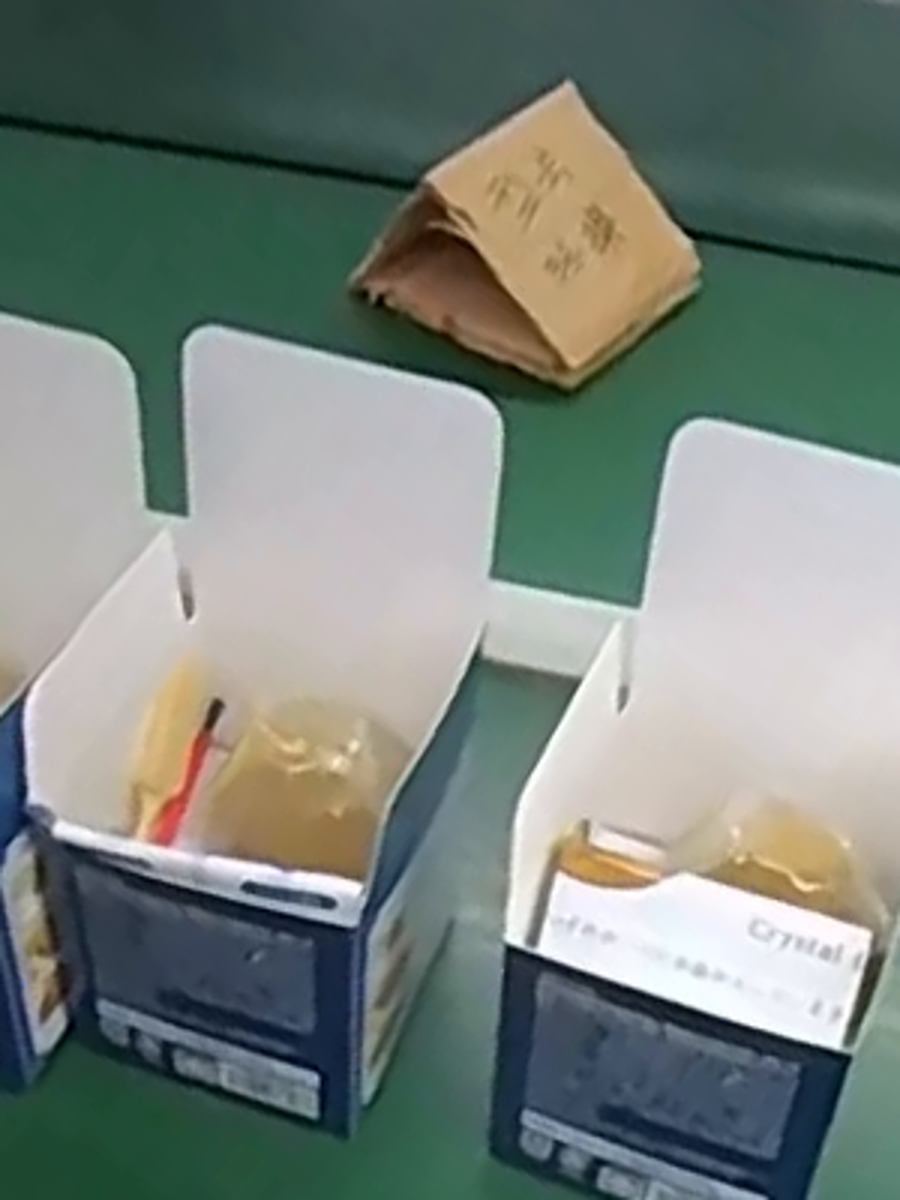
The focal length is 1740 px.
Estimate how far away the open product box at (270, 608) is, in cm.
43.5
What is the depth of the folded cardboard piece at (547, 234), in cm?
72.9
